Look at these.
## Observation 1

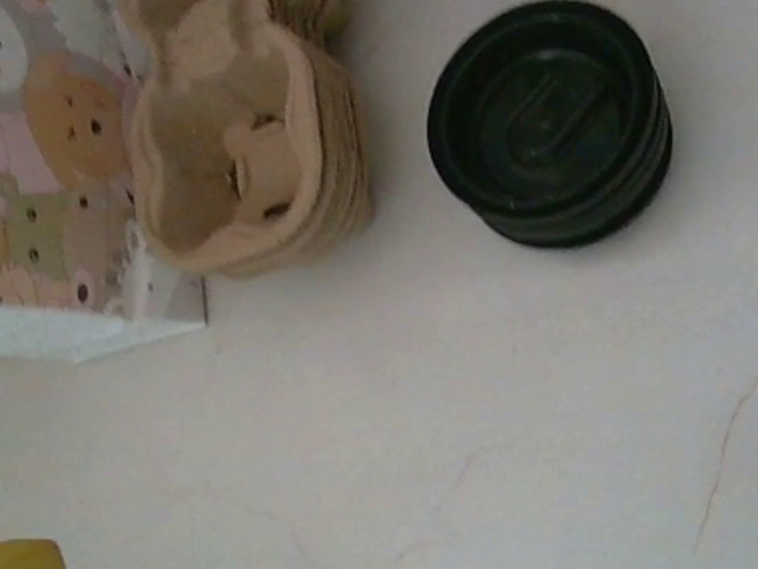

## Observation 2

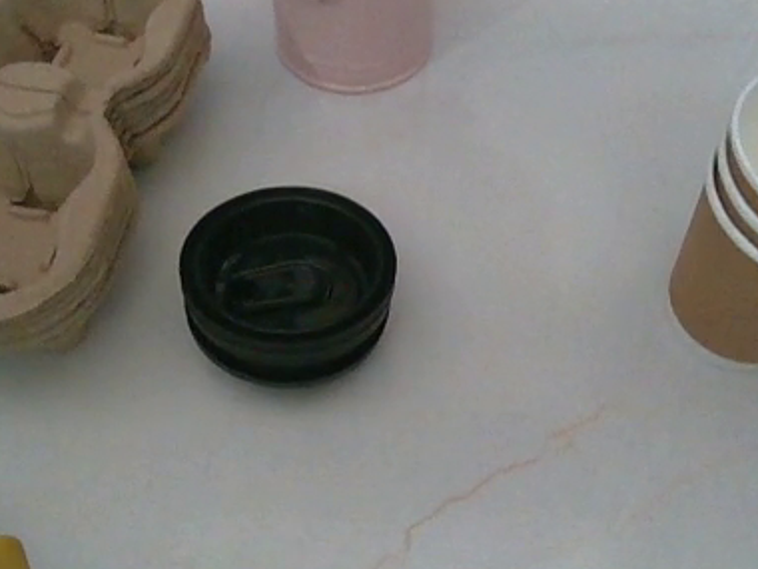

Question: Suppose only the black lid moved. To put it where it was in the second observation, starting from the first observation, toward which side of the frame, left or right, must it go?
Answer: left

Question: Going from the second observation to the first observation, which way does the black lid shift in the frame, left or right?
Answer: right

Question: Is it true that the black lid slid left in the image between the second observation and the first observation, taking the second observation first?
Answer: no

